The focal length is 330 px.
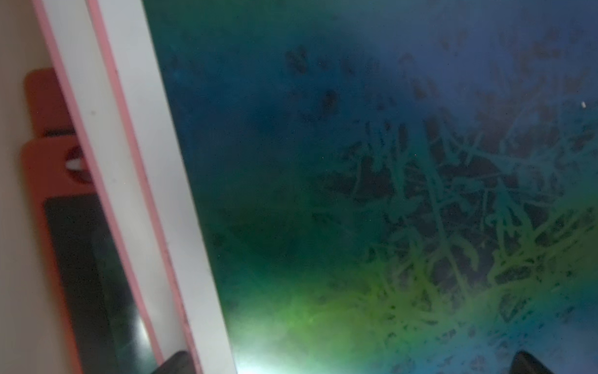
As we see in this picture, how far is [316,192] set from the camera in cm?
9.5

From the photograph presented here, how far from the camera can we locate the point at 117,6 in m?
0.084

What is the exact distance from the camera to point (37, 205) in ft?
0.330

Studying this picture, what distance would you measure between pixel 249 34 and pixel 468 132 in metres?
0.068

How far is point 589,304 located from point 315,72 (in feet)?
0.450

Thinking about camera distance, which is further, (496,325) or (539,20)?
(496,325)

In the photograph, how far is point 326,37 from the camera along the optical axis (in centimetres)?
8.7

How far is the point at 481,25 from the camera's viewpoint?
0.088m

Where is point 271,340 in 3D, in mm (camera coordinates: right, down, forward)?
(-7, 44, 104)

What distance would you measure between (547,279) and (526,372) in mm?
47

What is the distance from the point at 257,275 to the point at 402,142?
0.056 m

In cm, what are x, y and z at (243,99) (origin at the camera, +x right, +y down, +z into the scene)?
(-1.3, -2.1, 8.9)

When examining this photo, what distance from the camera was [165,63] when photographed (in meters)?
0.087

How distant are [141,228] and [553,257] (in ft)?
0.446

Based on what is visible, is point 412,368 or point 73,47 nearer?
point 73,47

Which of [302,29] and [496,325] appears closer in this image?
[302,29]

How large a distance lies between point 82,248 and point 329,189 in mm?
69

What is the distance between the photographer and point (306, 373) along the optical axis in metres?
0.108

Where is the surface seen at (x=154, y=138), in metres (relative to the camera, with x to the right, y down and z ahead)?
(-0.035, -0.011, 0.090)

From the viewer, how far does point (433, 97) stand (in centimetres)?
9.2

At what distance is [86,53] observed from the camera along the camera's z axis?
0.283 feet
